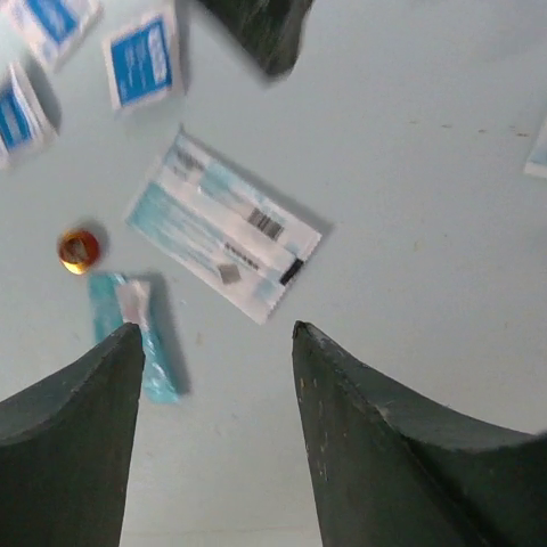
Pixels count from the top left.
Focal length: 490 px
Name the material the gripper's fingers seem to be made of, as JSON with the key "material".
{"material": "dark plastic or rubber"}

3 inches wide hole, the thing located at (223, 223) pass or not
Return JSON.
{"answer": true}

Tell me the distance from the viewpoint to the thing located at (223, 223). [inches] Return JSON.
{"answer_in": 10.6}

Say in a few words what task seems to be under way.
Picking up or sorting small packets

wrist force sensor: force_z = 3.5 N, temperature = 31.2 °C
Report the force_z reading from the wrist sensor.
3.5 N

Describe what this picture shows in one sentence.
Two dark gripper fingers reach over a pale surface scattered with small white, blue and teal packets and a shiny, round, amber-coloured object.

